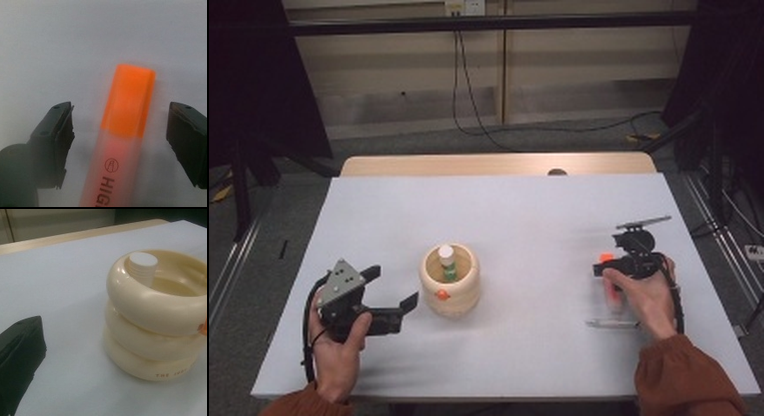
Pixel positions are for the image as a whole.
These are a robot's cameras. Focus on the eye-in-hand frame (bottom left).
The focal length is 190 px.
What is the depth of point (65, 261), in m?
0.358
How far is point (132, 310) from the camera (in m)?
0.139
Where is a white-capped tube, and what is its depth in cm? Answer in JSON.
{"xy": [143, 266], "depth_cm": 16.1}
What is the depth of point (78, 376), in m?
0.187
